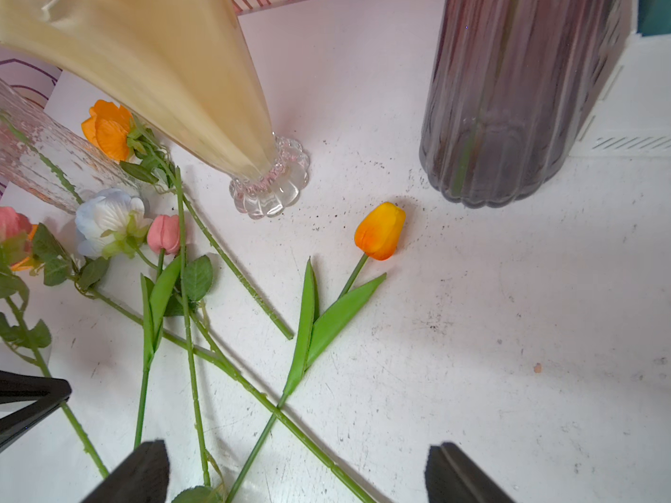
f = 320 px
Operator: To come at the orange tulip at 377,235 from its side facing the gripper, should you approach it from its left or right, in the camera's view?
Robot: left
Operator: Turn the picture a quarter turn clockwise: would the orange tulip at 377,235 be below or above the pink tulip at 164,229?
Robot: below
